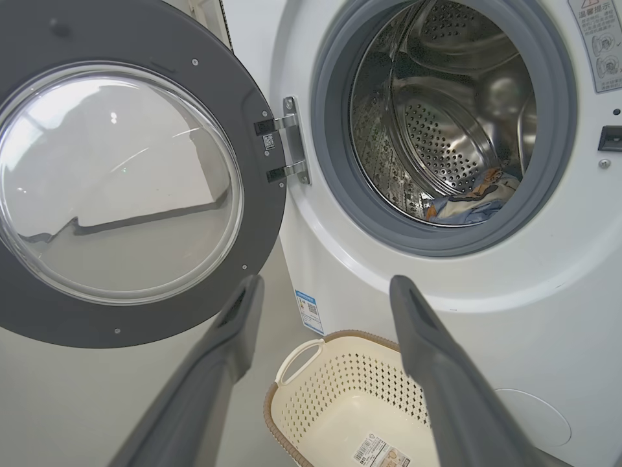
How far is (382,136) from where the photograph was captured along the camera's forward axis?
693 mm

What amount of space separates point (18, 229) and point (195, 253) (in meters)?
0.204

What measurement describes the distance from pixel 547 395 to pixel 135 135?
61.6cm

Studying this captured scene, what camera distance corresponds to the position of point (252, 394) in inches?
25.29

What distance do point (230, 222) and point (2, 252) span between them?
26.6 cm

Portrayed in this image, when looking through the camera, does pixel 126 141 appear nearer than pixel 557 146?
No

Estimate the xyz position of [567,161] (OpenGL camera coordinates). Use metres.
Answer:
(0.243, 0.068, -0.291)

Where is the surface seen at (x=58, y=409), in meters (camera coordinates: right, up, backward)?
(-0.554, -0.386, -0.681)

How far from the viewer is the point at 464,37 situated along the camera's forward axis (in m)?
0.579

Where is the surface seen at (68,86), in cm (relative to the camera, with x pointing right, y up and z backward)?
(-26.6, 16.1, -34.1)

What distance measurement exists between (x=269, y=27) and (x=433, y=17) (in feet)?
1.139

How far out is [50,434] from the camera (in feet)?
2.060

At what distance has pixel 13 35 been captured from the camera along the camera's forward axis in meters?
0.305

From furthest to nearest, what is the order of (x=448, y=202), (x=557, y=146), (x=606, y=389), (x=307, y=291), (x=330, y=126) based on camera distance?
(x=307, y=291)
(x=448, y=202)
(x=330, y=126)
(x=606, y=389)
(x=557, y=146)

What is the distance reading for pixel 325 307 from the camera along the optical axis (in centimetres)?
66.7

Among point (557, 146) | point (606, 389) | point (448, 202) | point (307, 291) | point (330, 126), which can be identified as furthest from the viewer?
point (307, 291)

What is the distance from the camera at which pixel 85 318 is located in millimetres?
416

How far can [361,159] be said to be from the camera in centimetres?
54.6

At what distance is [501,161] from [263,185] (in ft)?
1.627

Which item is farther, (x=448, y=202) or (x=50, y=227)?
(x=448, y=202)

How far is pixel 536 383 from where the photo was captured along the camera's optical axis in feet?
1.313

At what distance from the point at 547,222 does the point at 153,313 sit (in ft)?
1.678

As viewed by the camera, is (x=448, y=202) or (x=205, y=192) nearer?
(x=205, y=192)
